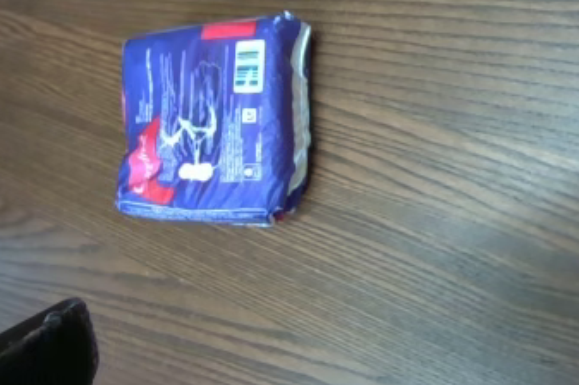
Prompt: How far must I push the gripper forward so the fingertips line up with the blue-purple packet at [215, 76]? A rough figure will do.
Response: ~25 cm

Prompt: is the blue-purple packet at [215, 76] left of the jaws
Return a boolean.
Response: True

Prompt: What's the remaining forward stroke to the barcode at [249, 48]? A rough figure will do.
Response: ~26 cm

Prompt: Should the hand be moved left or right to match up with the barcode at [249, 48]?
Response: Left

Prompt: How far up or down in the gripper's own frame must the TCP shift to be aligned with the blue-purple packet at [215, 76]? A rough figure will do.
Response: 4 cm down

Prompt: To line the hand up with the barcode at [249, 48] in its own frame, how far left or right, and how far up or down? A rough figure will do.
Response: 7 cm left; 3 cm down

